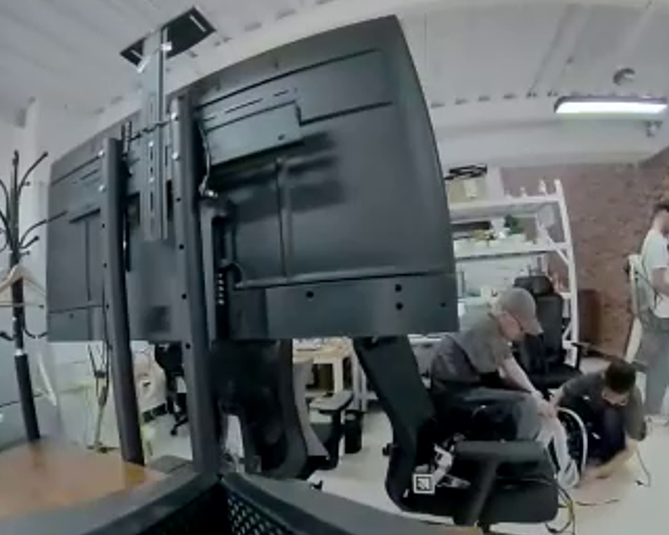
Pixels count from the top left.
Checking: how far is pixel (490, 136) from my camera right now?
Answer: 323cm
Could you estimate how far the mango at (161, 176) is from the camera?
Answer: Not in this picture
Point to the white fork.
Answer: No white fork visible
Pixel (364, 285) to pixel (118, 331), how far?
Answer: 49cm
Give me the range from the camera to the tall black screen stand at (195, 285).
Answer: 51cm
